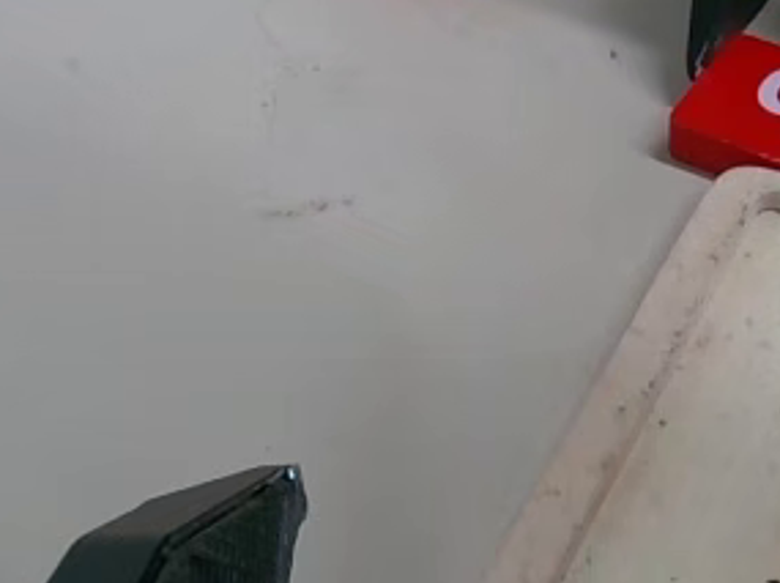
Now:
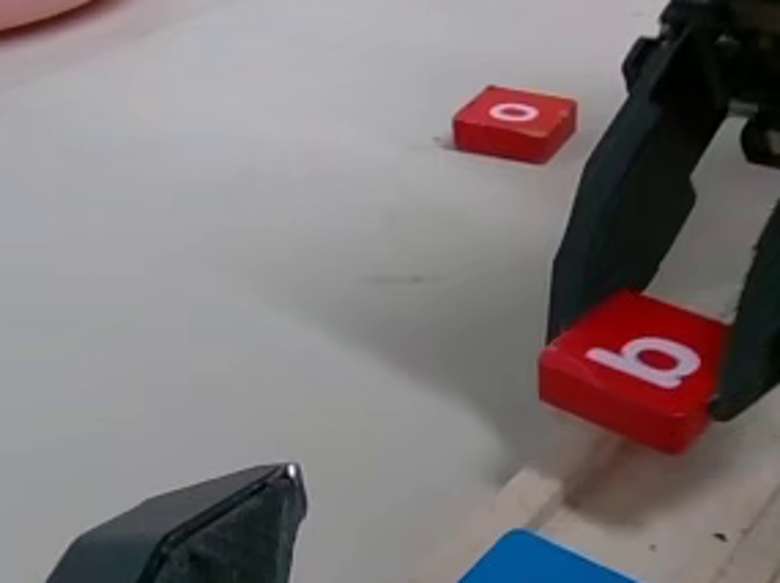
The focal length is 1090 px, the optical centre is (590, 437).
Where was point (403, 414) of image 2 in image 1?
[344, 434]
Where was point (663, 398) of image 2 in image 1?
moved
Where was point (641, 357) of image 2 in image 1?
moved
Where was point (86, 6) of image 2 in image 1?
out of view
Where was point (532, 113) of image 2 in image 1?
out of view
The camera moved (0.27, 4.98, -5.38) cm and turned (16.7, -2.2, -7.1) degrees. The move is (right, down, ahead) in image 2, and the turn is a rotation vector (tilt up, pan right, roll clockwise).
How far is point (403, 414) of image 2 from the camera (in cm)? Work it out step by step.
Match in image 1: (344, 434)
Lens distortion: small
With the camera's turn undone = (344, 434) rotated by (-16.7, 2.2, 7.1) degrees = (361, 729)
Parallax in y = 729 − 414 = 315 px
Pixels from centre = 729 − 437 = 292 px
Depth = (focal length × move down − pixels from centre × move ahead) ÷ parallax = (1090 × 4.98 − 292 × (-5.38)) ÷ 315 = (5428.2 − (-1570.96)) ÷ 315 = 6999.16 ÷ 315 = 22.2 cm
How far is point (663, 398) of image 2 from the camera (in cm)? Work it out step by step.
Match in image 1: it moved, so can't triangulate
Depth by eye ≈ 18.8 cm
